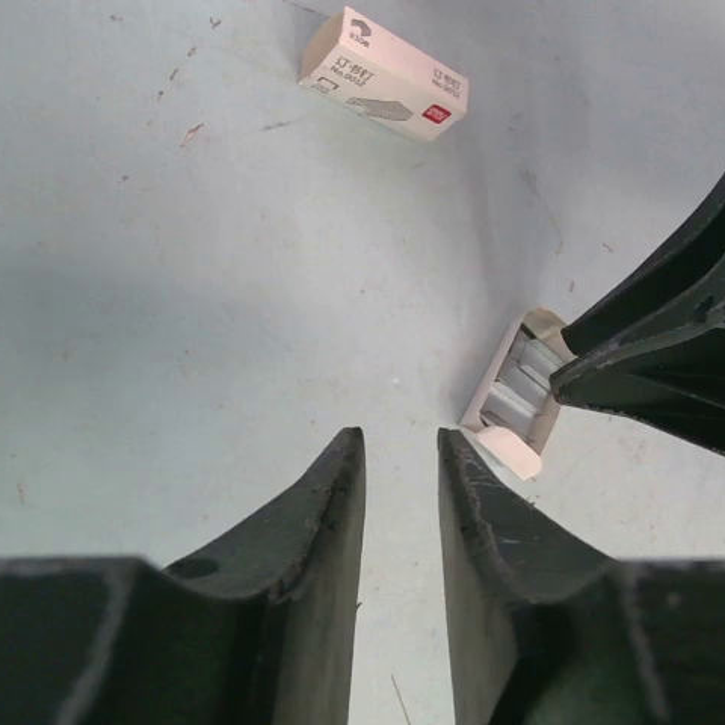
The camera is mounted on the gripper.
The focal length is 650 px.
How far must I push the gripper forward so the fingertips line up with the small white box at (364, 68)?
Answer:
13.2 cm.
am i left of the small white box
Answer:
No.
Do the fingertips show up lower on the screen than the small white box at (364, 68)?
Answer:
Yes.
